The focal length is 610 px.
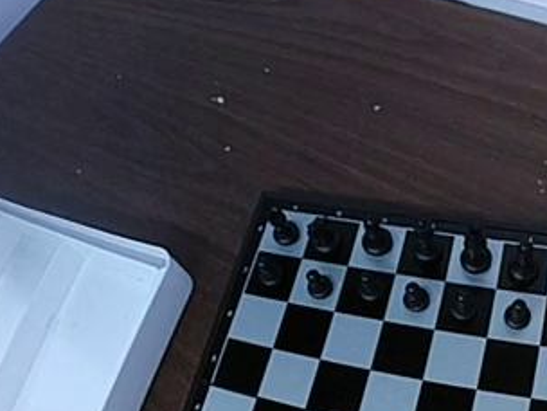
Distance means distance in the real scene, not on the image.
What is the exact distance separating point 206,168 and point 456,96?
204 millimetres

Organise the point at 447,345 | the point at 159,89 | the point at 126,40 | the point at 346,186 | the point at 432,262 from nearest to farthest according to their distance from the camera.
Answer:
the point at 447,345 → the point at 432,262 → the point at 346,186 → the point at 159,89 → the point at 126,40

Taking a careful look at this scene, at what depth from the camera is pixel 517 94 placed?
1.413 feet

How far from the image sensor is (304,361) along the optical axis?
0.363 meters

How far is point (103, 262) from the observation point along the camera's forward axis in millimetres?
450

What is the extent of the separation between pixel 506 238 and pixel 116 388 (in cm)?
26.2

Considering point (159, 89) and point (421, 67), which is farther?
point (159, 89)

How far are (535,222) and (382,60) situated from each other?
19.2cm

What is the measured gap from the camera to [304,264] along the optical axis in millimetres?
396

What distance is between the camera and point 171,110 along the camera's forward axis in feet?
1.746

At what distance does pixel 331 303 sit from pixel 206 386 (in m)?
0.095

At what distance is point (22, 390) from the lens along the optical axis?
1.401 ft

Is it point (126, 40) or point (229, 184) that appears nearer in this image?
point (229, 184)

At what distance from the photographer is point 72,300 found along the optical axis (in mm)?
454

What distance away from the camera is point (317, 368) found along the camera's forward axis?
1.174 feet

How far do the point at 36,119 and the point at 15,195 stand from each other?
0.297 feet

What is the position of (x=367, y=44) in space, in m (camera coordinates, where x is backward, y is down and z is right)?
(-0.502, -0.137, 0.079)

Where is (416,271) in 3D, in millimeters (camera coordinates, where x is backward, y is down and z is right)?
(-369, 41, 88)

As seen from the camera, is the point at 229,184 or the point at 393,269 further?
the point at 229,184

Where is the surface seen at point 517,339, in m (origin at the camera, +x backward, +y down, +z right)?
(-0.327, 0.079, 0.139)

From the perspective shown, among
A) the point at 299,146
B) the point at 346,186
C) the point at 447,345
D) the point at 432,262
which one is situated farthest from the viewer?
the point at 299,146

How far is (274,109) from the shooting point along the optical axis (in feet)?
1.625

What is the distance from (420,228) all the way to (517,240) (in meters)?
0.067
